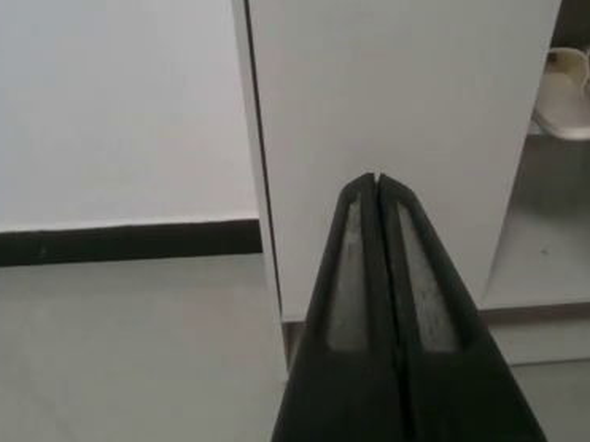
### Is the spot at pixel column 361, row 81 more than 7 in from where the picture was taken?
yes

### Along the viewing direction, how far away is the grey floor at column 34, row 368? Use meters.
Maybe 0.671 m.

